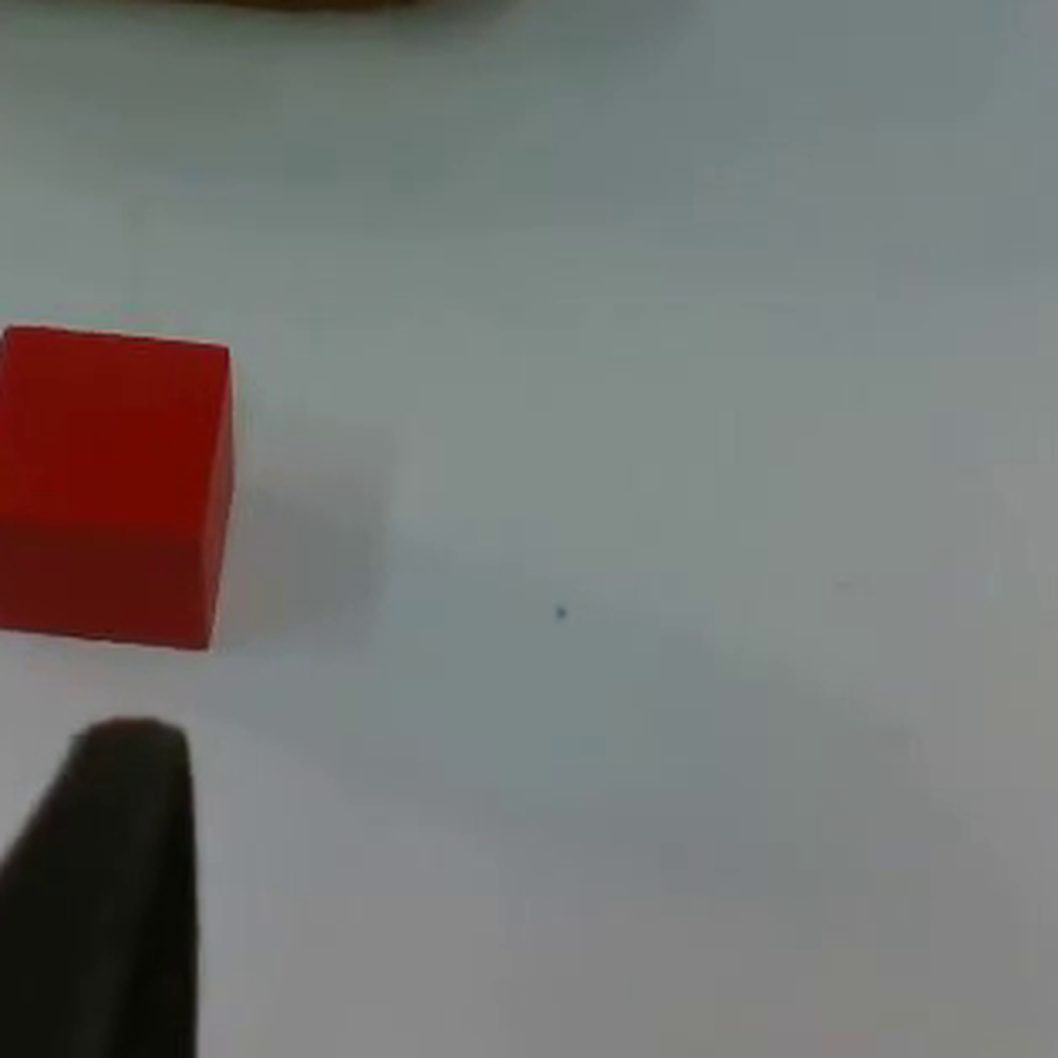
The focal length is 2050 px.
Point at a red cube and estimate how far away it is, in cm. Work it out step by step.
Pixel: (99, 476)
Edge pixels: (83, 633), (114, 339)
Apparent span = √((114 - 83)² + (633 - 339)²) = 296 px
Real span ≈ 6.3 cm
Depth = focal length × real span / apparent span = 2050 × 6.3 / 296 = 43.6 cm
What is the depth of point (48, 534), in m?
0.408
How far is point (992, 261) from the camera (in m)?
0.514
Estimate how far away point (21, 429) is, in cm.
41.8
